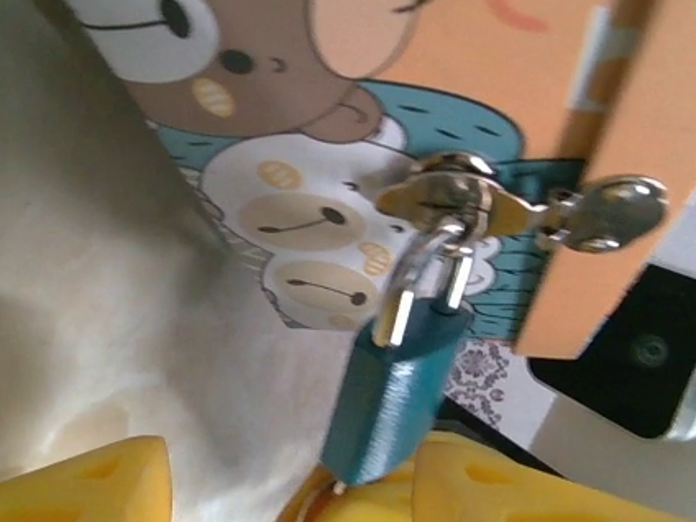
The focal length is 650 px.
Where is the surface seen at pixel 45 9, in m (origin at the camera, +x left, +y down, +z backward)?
(0.041, -0.034, -0.083)

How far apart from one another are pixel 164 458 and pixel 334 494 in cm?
3.6

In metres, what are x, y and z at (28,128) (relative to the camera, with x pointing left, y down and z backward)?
(0.044, -0.018, -0.084)

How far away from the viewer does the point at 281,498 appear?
255mm

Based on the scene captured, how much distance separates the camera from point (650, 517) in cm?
7.3

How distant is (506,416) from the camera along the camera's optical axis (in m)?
0.722

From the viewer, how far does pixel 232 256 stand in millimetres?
166

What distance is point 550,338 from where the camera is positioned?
0.138m

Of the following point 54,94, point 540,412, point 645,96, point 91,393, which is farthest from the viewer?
point 540,412

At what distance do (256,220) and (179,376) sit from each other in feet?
0.186

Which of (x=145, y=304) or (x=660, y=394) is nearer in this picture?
(x=145, y=304)

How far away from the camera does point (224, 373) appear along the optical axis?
17.2 centimetres

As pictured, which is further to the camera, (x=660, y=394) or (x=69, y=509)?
(x=660, y=394)

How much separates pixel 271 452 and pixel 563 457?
0.099 meters

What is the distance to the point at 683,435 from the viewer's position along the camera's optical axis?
0.536 ft

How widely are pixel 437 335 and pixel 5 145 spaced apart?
6.7cm

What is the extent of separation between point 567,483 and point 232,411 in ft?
0.396

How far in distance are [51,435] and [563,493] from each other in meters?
0.076

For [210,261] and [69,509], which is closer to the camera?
[69,509]

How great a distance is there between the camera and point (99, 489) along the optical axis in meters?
0.073

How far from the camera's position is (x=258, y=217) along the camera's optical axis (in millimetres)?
104

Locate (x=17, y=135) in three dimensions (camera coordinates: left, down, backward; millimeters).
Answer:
(44, -17, -82)

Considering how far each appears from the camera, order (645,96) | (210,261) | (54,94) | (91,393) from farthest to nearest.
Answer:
(210,261) > (91,393) > (54,94) > (645,96)
